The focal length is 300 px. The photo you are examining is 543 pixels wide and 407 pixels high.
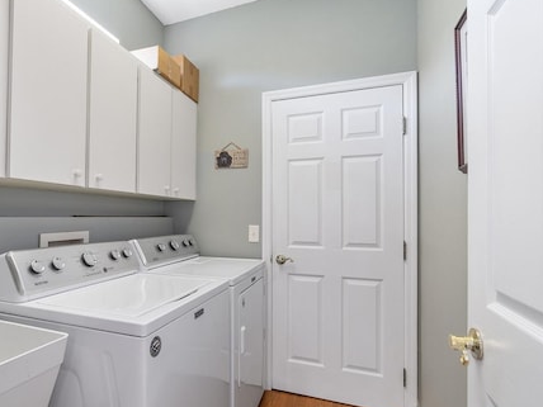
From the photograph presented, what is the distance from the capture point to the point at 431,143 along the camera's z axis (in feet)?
5.99

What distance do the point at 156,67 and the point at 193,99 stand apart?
0.52 m

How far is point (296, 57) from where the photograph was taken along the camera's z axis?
236 centimetres

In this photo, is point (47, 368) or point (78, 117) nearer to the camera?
point (47, 368)

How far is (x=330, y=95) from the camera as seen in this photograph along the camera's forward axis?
226cm

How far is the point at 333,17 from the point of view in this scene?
7.64 feet

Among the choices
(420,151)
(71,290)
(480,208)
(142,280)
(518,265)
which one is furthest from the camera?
(420,151)

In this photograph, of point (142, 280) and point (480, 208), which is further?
point (142, 280)

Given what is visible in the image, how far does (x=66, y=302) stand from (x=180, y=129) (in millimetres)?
1517

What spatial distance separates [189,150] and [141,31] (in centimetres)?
98

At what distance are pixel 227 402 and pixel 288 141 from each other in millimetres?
1695

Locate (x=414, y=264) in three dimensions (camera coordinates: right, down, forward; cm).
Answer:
(86, 39, 206)

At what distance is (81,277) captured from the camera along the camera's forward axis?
1253 millimetres

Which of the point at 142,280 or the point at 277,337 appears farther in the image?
the point at 277,337

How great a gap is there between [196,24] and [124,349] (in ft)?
8.48

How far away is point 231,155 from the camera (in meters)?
2.39

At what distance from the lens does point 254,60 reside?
7.95 ft

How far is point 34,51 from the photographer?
42.9 inches

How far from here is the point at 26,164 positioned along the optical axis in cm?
103

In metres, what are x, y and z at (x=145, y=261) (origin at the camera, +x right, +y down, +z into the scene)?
(-0.76, 0.35, 1.69)

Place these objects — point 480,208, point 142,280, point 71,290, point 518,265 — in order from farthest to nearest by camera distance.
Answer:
point 142,280 → point 71,290 → point 480,208 → point 518,265

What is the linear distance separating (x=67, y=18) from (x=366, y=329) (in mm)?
2398

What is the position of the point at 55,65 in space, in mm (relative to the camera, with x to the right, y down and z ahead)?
(-916, -583, 1176)
